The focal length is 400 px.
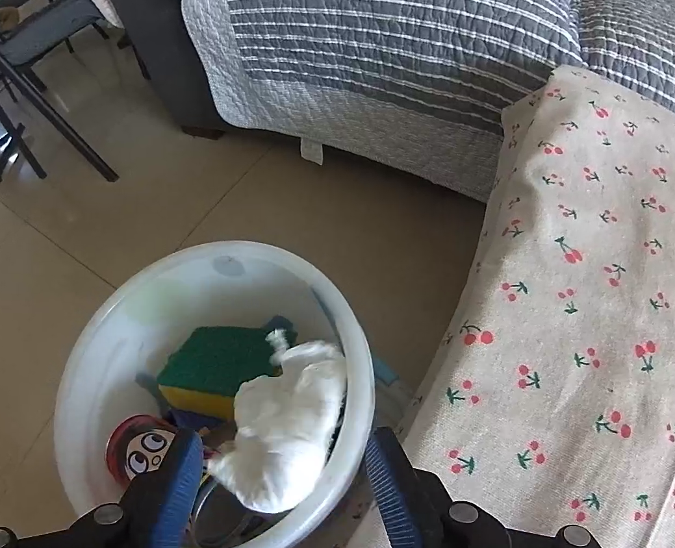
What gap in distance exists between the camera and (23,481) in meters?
0.446

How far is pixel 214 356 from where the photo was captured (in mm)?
249

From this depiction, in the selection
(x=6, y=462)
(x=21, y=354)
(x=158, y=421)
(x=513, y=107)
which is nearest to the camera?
(x=158, y=421)

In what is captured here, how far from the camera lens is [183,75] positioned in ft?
2.179

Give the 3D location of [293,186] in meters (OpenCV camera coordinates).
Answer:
(-0.075, -0.158, 0.706)

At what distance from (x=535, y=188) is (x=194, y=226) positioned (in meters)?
0.605

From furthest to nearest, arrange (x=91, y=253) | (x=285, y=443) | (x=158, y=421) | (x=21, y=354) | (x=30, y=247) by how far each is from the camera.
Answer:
(x=30, y=247), (x=91, y=253), (x=21, y=354), (x=158, y=421), (x=285, y=443)

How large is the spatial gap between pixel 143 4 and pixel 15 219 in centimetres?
72.2

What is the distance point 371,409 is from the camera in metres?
0.166

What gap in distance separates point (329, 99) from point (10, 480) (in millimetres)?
813

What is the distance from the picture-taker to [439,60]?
1.272ft

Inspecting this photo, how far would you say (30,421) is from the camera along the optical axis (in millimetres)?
509

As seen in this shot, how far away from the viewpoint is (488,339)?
0.171 m

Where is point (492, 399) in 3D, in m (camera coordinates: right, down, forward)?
(0.067, 0.051, 0.156)

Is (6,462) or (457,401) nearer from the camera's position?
(457,401)

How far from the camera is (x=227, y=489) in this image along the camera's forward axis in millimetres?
158

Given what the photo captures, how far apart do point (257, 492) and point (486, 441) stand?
3.82 inches

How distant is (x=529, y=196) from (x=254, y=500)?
0.216 m

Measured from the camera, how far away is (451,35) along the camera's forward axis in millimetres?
359

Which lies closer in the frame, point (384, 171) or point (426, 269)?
point (426, 269)

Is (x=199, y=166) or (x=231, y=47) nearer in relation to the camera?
(x=231, y=47)

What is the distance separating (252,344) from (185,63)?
24.45 inches

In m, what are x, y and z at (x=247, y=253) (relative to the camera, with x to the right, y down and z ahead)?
(-0.053, -0.013, 0.231)
